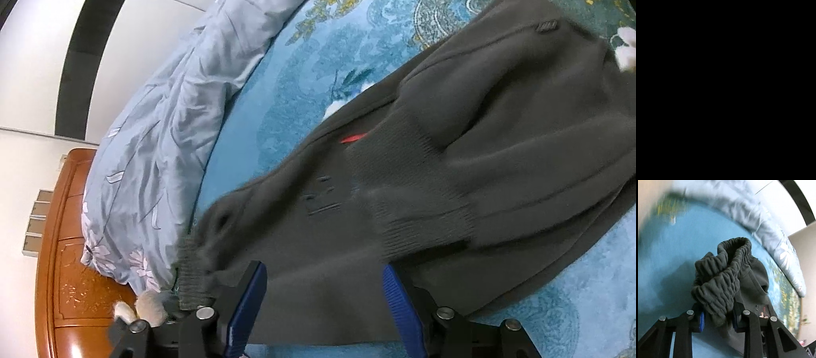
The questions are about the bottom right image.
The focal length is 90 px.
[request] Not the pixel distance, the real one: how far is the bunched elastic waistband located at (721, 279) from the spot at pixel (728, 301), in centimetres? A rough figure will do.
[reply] Best guess: 2 centimetres.
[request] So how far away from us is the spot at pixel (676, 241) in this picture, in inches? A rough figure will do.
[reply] Its depth is about 8 inches.
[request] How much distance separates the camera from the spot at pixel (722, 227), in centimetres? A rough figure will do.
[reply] Depth: 34 centimetres.
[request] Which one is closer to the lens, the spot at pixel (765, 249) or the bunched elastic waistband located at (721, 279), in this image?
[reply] That would be the bunched elastic waistband located at (721, 279).
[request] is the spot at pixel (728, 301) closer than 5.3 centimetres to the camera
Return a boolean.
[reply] False
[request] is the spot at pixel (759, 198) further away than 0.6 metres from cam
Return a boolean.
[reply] True
